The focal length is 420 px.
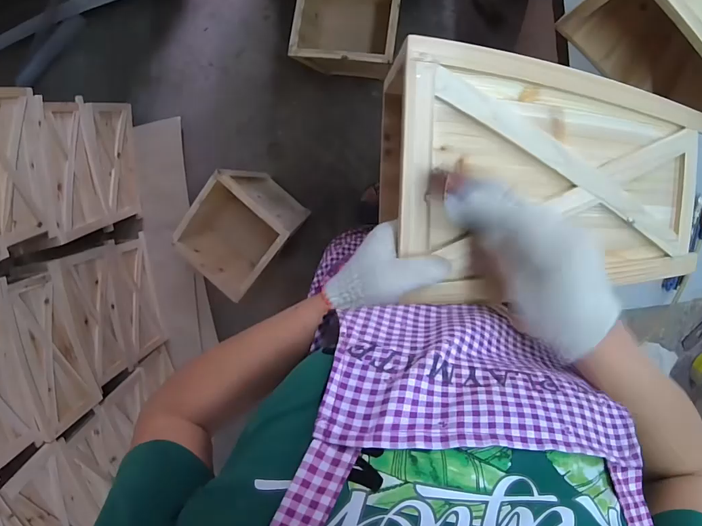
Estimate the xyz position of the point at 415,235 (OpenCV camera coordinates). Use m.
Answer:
(0.054, -0.023, 0.352)

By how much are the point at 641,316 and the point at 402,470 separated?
2.180ft

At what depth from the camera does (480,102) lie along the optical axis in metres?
0.32

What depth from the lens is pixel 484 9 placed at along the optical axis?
106.8 centimetres

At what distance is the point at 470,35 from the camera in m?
1.13

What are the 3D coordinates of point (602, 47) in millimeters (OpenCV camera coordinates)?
(378, -327, 487)

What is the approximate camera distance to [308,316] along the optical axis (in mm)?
381

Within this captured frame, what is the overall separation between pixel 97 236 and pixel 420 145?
1.08 m

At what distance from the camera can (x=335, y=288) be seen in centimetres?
37.3

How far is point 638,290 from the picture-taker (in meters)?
0.61

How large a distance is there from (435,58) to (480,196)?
124mm

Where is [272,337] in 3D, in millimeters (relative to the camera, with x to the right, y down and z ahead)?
(-72, 68, 372)

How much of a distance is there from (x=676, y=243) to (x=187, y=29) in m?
1.48

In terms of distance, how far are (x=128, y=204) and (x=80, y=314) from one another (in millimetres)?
414

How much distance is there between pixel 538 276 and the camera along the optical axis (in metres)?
0.27

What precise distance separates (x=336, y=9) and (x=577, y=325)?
101.3 centimetres

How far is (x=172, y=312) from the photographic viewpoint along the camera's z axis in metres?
1.31

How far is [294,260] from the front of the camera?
1437 millimetres
